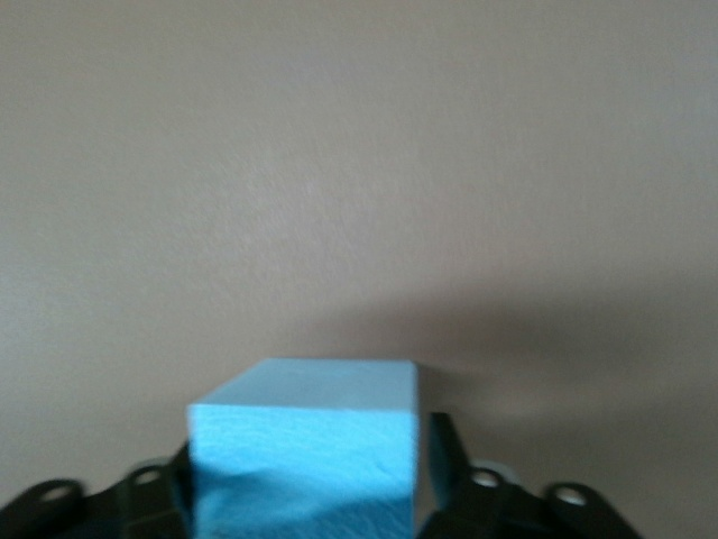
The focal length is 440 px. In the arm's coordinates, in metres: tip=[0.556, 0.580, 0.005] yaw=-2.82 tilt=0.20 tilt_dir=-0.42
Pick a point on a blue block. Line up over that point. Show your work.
Blue block: pixel (303, 449)
Where the gripper would land: (333, 429)
Gap right in the picture ~ 0.003 m
Gap up in the picture ~ 0.012 m, after correcting for the viewing angle (in raw pixels, the point is below the landing spot)
Picture right, in the arm's axes = (cos(yaw), sin(yaw)) = (cos(-2.82), sin(-2.82)) = (-0.949, -0.316)
Picture up, in the arm's axes = (-sin(yaw), cos(yaw)) = (0.316, -0.949)
Move = gap right * picture right + gap up * picture up = 0.003 * (-0.949, -0.316) + 0.012 * (0.316, -0.949) = (0.001, -0.012) m
Target = tip + move = (0.556, 0.580) + (0.001, -0.012) = (0.557, 0.568) m
Distance to move = sqrt(0.001**2 + (-0.012)**2) = 0.012 m
Already lined up (within 0.02 m)? 0.012 < 0.02, so yes
